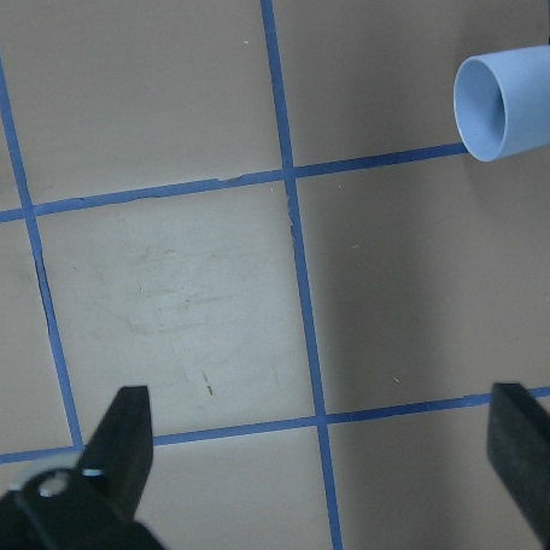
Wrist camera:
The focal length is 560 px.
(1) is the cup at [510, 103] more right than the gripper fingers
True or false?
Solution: true
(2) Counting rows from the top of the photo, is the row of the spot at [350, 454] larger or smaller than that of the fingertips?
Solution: larger
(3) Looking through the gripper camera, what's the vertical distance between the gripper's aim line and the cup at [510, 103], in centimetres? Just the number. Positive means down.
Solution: -9.6
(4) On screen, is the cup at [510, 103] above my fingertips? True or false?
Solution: true
